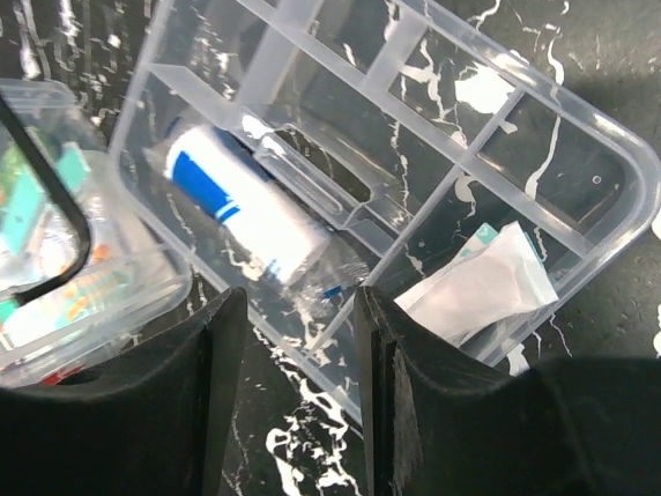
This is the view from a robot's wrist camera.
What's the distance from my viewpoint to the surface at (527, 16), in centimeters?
15.9cm.
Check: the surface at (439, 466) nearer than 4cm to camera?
No.
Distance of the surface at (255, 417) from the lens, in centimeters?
27.3cm.
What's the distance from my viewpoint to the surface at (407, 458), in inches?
3.0in.
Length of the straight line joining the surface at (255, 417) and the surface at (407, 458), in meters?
0.216m.
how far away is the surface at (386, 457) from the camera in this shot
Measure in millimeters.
97mm.
